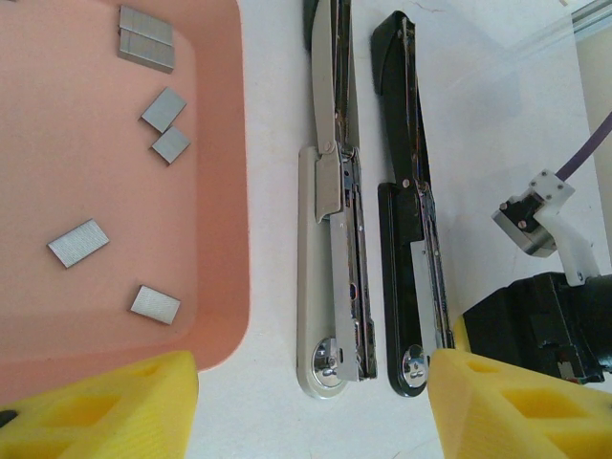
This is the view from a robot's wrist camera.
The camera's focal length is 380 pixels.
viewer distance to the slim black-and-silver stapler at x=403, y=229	0.271 m.
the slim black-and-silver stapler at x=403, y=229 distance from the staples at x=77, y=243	0.202 m.
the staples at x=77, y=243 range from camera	0.155 m.
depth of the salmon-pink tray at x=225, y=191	0.176 m.
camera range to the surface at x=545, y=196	0.257 m.
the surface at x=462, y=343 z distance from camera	0.271 m.
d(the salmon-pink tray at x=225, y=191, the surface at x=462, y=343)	0.205 m.
